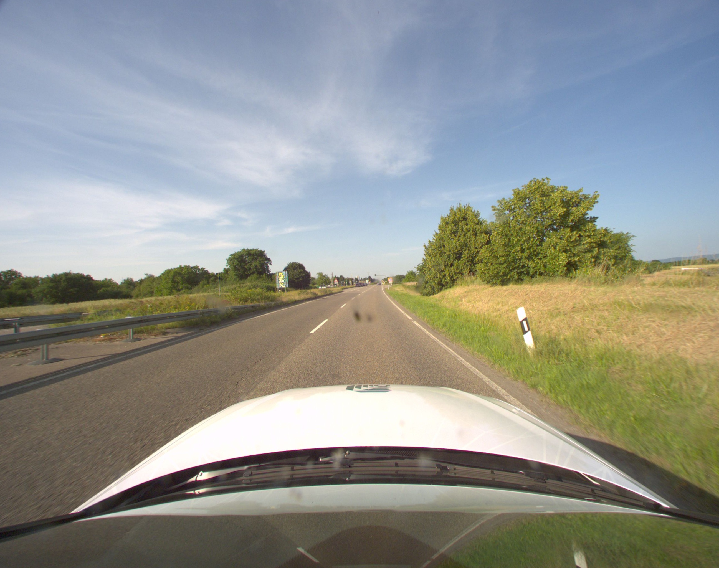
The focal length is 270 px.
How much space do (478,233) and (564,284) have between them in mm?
15394

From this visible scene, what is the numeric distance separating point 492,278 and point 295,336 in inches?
479

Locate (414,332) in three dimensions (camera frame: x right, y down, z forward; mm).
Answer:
(1513, 1507, 8183)

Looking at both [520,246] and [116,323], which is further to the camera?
[520,246]

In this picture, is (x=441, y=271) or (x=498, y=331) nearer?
(x=498, y=331)

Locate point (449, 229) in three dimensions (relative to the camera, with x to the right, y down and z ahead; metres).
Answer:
(8.09, -5.00, 25.60)

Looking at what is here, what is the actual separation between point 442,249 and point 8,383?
86.3ft

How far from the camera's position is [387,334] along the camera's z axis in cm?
784

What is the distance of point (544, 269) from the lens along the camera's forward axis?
1181cm

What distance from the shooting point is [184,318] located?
9399 millimetres

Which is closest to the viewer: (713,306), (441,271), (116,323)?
(713,306)

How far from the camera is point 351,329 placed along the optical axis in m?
8.73

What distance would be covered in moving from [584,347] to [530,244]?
8866 mm

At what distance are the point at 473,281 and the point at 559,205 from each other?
8.21 metres

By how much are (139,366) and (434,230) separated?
26286 mm

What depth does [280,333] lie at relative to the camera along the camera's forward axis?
8.20m

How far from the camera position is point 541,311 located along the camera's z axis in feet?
25.5

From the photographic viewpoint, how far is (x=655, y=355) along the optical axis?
3757mm

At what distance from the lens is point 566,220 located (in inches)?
492

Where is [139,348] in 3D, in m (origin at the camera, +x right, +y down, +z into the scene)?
(-5.55, 1.60, 6.62)

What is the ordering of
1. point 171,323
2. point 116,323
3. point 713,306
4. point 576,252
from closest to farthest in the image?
point 713,306
point 116,323
point 171,323
point 576,252

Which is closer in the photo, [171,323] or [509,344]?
[509,344]

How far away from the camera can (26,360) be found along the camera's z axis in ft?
18.7
